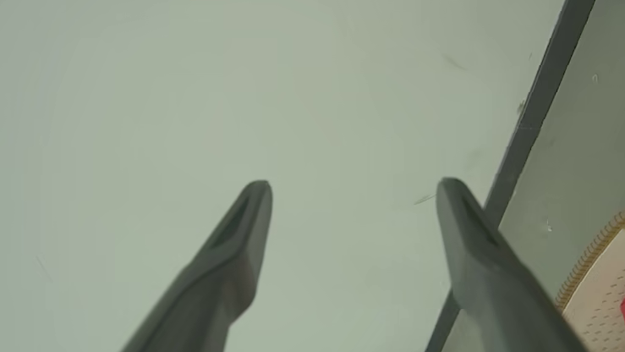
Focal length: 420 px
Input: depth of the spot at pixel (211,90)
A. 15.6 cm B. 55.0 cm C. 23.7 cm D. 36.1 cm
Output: B. 55.0 cm
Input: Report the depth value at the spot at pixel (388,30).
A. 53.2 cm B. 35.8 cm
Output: A. 53.2 cm
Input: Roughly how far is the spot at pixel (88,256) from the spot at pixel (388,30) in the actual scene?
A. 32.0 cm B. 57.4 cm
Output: B. 57.4 cm
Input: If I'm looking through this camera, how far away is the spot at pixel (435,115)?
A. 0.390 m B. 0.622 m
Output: B. 0.622 m
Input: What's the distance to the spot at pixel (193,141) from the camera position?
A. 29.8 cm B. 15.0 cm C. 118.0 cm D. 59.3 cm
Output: D. 59.3 cm
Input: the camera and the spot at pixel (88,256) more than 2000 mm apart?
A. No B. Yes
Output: A. No
